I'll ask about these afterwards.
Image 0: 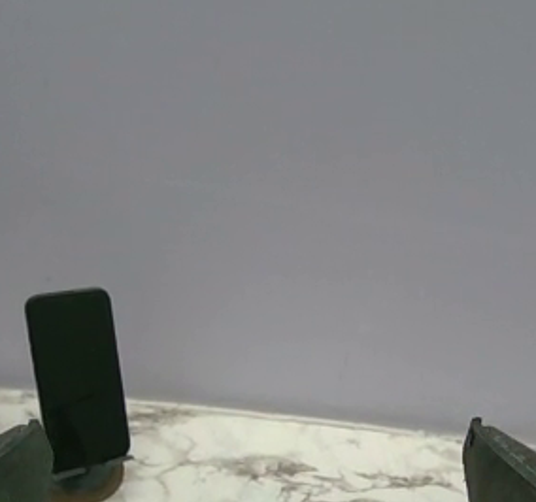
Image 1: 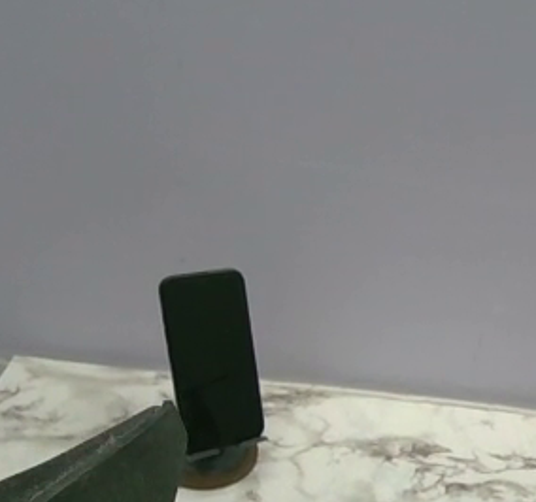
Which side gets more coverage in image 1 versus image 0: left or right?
Left.
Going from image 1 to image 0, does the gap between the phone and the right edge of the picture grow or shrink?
Grow.
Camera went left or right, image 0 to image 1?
Left.
